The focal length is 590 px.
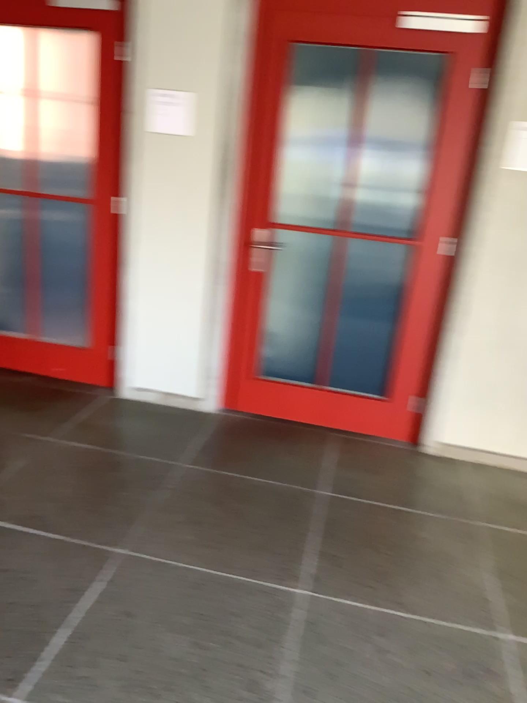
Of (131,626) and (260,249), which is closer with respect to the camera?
(131,626)

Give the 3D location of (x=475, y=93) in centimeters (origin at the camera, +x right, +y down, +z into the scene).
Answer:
(98, -120, 276)

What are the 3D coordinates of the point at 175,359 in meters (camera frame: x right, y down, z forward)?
(-0.52, 0.06, 3.41)

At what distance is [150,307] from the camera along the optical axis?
336cm

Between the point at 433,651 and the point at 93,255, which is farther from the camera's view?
the point at 93,255

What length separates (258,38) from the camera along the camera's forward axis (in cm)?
290

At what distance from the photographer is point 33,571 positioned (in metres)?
2.03

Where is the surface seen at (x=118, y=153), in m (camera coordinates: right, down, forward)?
(-0.81, -1.07, 3.24)

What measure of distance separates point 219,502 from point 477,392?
1484mm

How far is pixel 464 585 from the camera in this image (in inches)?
86.7

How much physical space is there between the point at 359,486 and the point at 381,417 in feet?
1.99

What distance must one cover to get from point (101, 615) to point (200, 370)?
1.70 meters

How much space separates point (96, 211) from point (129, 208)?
205 mm

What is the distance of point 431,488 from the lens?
2.86 meters

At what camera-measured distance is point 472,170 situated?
9.41 ft

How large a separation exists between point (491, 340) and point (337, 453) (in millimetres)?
976

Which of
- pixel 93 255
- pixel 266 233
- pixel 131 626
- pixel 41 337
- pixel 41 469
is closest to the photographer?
pixel 131 626

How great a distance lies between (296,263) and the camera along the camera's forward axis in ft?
13.3

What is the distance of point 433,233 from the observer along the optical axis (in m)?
2.97

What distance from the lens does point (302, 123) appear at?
376cm

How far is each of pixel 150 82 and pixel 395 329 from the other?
1.82 metres

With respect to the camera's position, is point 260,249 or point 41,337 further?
point 41,337

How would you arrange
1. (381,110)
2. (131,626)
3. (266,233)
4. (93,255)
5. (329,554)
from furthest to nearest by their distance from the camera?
1. (93,255)
2. (266,233)
3. (381,110)
4. (329,554)
5. (131,626)
